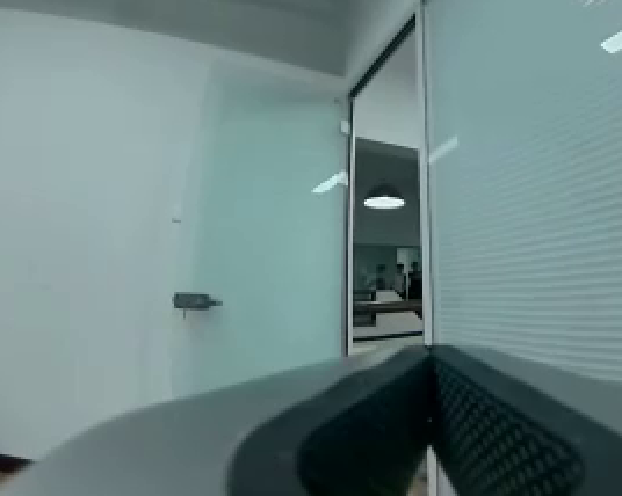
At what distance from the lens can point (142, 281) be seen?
1.655 metres

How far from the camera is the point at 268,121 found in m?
1.833

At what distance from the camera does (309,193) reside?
186.3cm

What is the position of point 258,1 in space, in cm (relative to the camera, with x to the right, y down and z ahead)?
(-41.3, -149.3, 190.1)

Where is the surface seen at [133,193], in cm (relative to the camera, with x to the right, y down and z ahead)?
(-84.6, -23.1, 166.5)

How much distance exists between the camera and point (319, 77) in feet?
6.308

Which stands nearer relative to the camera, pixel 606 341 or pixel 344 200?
pixel 606 341

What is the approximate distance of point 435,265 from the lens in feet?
3.400

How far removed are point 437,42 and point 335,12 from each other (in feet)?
4.330

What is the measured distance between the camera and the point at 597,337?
0.523 metres

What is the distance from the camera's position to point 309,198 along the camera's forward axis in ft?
6.108

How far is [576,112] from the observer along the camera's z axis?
54.3 cm

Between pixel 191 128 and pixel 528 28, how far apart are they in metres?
1.583

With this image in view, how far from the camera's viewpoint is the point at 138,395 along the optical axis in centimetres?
160.8

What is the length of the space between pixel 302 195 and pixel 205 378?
1.003 metres

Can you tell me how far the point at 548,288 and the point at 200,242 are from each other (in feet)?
4.908

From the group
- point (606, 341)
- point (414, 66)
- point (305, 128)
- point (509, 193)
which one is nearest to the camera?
point (606, 341)

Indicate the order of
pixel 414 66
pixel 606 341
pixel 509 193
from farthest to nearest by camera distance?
pixel 414 66 → pixel 509 193 → pixel 606 341

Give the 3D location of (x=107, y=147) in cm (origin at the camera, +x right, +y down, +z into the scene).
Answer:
(-100.0, -44.2, 164.3)

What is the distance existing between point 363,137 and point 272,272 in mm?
969

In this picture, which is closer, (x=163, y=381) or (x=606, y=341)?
(x=606, y=341)

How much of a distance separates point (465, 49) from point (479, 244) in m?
0.628
